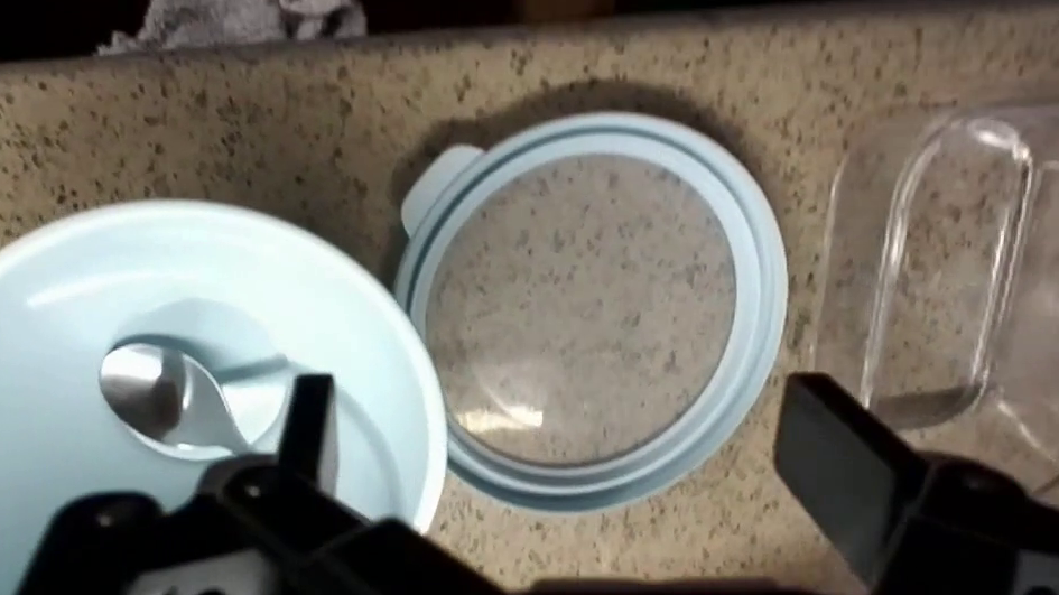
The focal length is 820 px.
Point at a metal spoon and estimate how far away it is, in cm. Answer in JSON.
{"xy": [158, 384], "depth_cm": 33.6}
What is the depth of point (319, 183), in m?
0.34
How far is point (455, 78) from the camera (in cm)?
33.7
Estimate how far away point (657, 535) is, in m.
0.43
